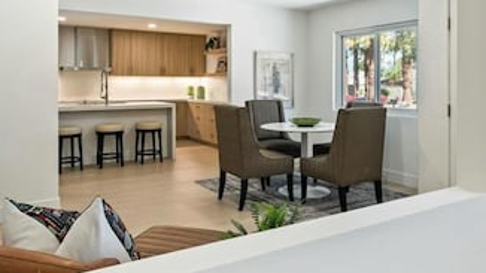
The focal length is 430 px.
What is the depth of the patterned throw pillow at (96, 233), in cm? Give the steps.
Edges: (55, 253), (137, 253)
True size ≈ 27.3 cm
Size in the image = 137 - 55 = 82 px
Depth = focal length * true size / size in the image = 430 * 27.3 / 82 = 143.2 cm
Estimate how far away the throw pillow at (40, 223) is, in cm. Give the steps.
Edges: (3, 203), (78, 216)
True size ≈ 27.0 cm
Size in the image = sqrt((78 - 3)^2 + (216 - 203)^2) = 76 px
Depth = focal length * true size / size in the image = 430 * 27.0 / 76 = 152.8 cm
